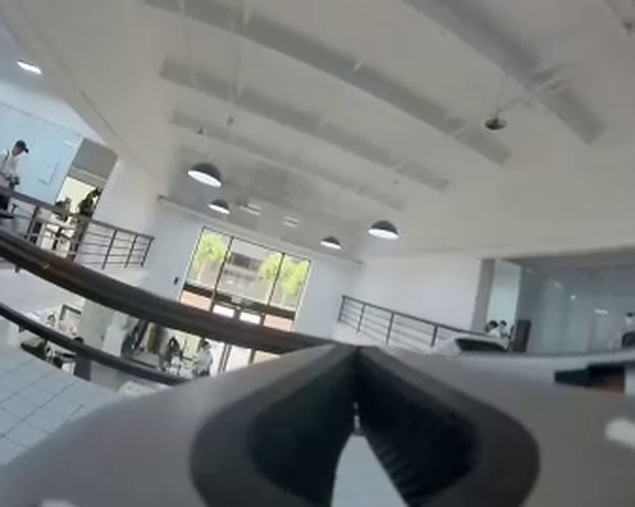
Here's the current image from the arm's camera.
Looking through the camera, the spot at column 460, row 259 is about 454cm away.
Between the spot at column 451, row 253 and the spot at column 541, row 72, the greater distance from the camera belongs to the spot at column 451, row 253.
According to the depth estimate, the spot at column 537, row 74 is 198cm from the camera.
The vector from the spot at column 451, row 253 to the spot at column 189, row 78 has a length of 522cm.
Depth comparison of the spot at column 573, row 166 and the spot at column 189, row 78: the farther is the spot at column 189, row 78.
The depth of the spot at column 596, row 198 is 245cm.
